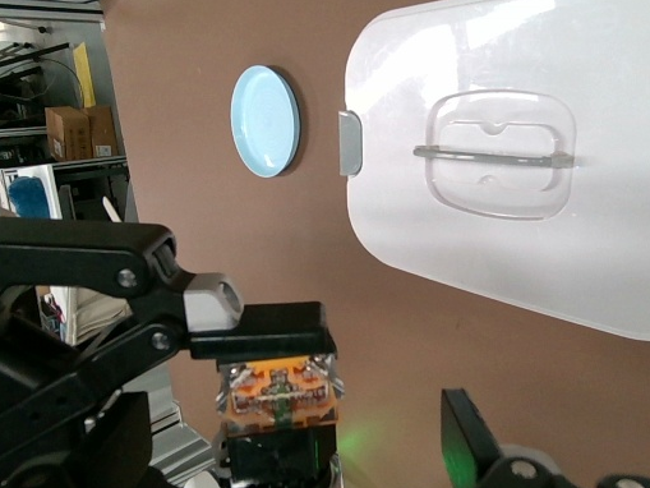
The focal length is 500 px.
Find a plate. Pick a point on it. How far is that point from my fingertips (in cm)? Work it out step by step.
Where the fingertips would meet: pixel (295, 399), depth ~ 16.4 cm
Plate: pixel (264, 105), depth ~ 81.0 cm
Forward = object depth - fingertip depth = 81.0 - 16.4 = 64.6 cm
Right of the fingertips ~ -9.3 cm
Down from the fingertips ~ -24.6 cm
Straight-line distance = sqrt(forward**2 + right**2 + down**2) = sqrt(64.6**2 + (-9.3)**2 + (-24.6)**2) = 69.7 cm
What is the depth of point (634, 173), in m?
0.313
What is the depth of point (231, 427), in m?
0.145
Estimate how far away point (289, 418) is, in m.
0.147
